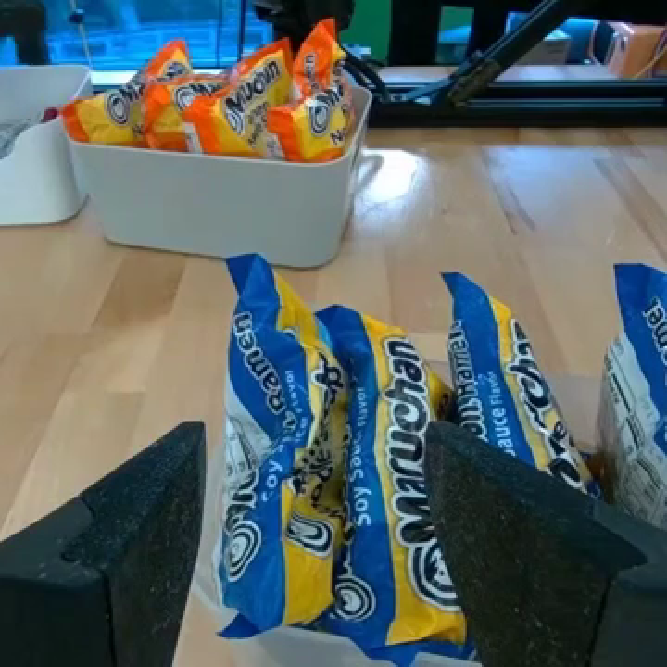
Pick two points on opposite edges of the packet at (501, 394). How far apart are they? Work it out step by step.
True size ~ 3.1 cm
Edge pixels: (453, 417), (542, 375)
Apparent size = sqrt((542 - 453)**2 + (417 - 375)**2) = 98 px
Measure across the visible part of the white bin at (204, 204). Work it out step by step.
True size ~ 18.3 cm
Edge pixels: (100, 221), (355, 172)
Apparent size = sqrt((355 - 100)**2 + (221 - 172)**2) = 260 px
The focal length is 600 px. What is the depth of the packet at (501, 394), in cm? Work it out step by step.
Depth = focal length * true size / apparent size = 600 * 3.1 / 98 = 19.0 cm
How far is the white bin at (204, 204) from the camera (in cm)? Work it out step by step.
Depth = focal length * true size / apparent size = 600 * 18.3 / 260 = 42.2 cm
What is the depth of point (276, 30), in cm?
54.5
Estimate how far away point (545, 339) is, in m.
0.352
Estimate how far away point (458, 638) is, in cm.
15.4
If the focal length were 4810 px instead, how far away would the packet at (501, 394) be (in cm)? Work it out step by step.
Depth = focal length * true size / apparent size = 4810 * 3.1 / 98 = 152.2 cm
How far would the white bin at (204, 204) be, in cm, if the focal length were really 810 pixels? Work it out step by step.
Depth = focal length * true size / apparent size = 810 * 18.3 / 260 = 57.0 cm
